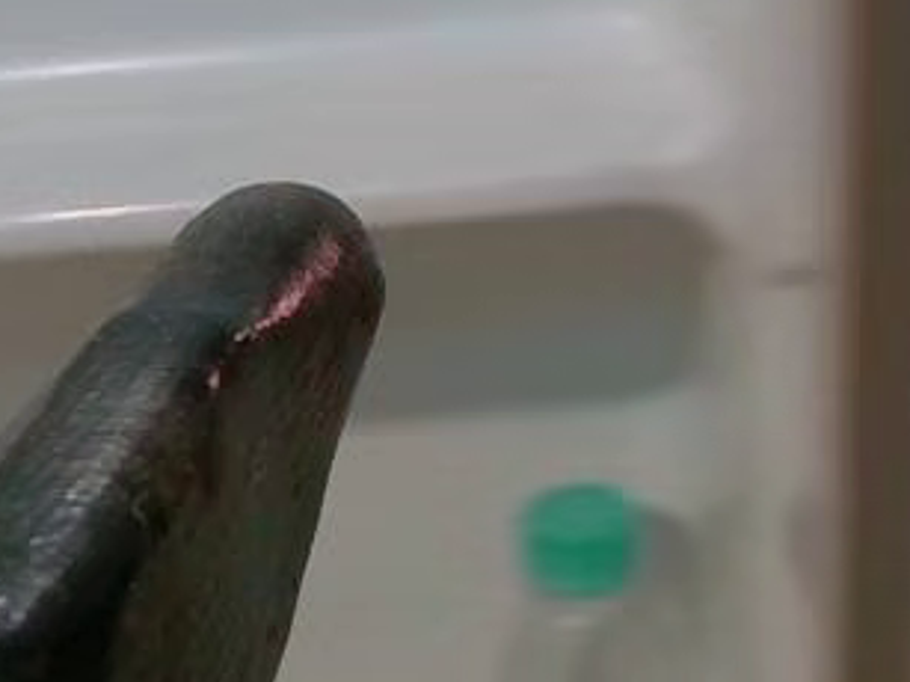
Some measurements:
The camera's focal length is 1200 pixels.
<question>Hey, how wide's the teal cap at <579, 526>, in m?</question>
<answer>0.028 meters</answer>
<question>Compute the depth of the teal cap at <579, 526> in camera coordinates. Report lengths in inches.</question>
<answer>11.0 inches</answer>
